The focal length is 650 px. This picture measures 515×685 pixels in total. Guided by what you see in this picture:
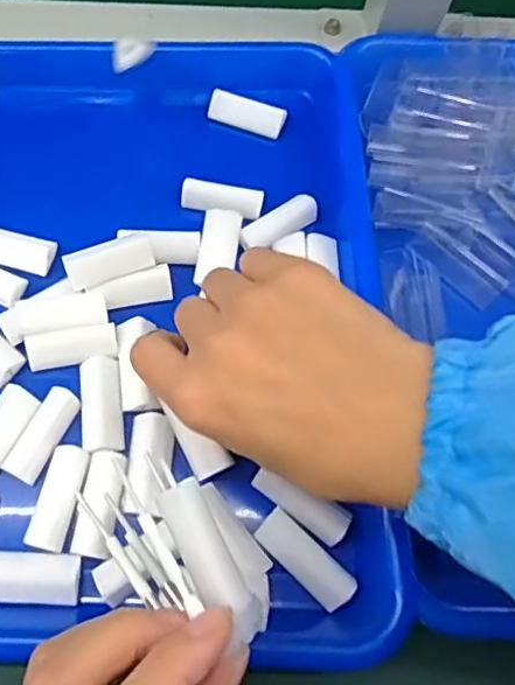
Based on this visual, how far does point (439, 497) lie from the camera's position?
0.219m

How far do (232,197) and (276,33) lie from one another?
0.152 metres

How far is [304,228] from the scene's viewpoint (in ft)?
1.167

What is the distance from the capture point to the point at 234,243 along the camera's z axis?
35.3 cm

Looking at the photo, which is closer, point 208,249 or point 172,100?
point 208,249

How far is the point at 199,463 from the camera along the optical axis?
317 mm

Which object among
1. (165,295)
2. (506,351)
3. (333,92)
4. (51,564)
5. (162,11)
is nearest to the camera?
(506,351)

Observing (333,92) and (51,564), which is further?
(333,92)

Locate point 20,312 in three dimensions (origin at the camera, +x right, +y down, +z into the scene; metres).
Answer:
(-0.123, -0.017, 0.322)

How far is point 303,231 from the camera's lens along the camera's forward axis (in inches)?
13.93

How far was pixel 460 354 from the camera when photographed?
23.3cm

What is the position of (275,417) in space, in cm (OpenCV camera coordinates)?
(0.4, 2.5, 24.5)

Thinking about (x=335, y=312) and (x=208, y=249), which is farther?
(x=208, y=249)

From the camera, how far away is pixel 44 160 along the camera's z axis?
38.1 centimetres

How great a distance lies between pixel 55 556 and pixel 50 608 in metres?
0.021

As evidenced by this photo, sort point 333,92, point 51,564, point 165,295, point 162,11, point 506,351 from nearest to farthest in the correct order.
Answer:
point 506,351
point 51,564
point 165,295
point 333,92
point 162,11

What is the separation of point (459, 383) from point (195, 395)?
0.309 ft

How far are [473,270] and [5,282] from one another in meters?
0.253

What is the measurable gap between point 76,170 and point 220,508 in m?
0.218

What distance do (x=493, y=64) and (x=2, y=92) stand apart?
0.298 meters

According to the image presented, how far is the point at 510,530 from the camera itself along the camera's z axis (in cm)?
21.0

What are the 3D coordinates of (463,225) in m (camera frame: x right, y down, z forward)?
(0.109, -0.067, 0.367)

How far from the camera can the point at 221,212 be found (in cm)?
35.7
